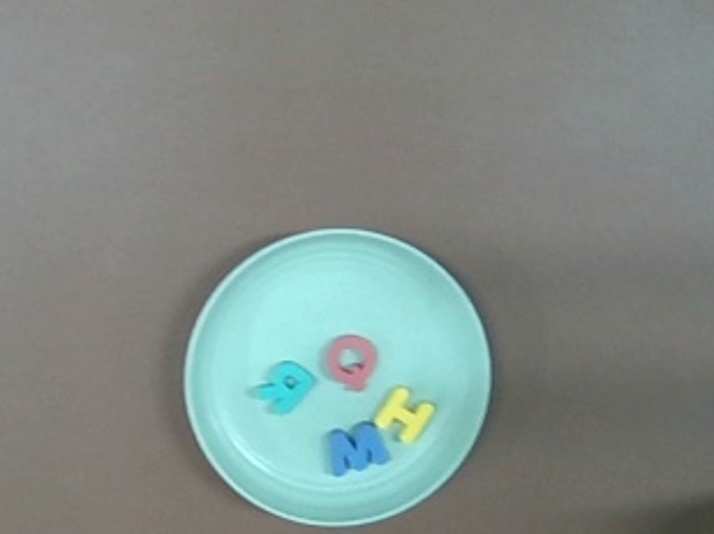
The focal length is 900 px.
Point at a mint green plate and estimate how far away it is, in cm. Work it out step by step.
Position in the image: (324, 285)
Endpoints: (186, 377), (488, 377)
Span in pixels = 488 - 186 = 302 px
Actual span ~ 19.8 cm
Depth = focal length * actual span / span in pixels = 900 * 19.8 / 302 = 59.0 cm
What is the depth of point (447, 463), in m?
0.596
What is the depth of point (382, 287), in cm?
59.6
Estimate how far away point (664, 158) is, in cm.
58.9
